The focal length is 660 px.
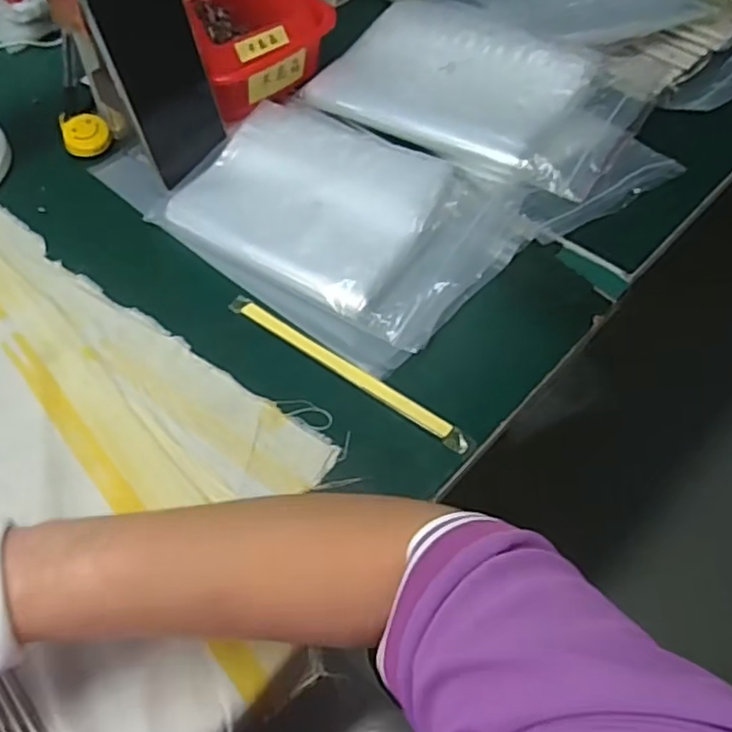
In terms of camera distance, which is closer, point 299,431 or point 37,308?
point 299,431

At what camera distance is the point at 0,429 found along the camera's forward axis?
418 millimetres

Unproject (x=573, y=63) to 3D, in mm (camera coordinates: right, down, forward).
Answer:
(166, -249, 580)

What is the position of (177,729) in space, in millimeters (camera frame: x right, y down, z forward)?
(-101, 192, 329)

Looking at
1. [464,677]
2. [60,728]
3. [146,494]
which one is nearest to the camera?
[464,677]

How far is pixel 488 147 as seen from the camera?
0.546 meters

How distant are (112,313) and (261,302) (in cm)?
11.2

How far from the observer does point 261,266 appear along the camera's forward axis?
0.496 m

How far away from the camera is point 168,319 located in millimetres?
475

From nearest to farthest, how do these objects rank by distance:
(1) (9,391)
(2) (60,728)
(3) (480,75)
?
(2) (60,728), (1) (9,391), (3) (480,75)

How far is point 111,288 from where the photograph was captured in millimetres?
487

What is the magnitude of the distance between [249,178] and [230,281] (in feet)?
0.316

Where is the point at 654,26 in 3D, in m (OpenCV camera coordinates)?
(0.261, -0.313, 0.659)

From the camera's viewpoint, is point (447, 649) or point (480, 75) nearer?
point (447, 649)

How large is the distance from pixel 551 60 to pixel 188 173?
0.317 metres

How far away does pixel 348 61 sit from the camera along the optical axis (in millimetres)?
622

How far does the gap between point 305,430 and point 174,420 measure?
89 mm

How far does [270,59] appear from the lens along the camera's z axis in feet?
1.909

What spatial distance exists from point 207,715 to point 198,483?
5.24 inches

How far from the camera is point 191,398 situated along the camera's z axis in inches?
17.31

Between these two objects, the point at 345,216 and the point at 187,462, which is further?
the point at 345,216

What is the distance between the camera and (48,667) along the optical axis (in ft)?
1.094

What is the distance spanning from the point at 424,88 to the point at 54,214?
0.341 m
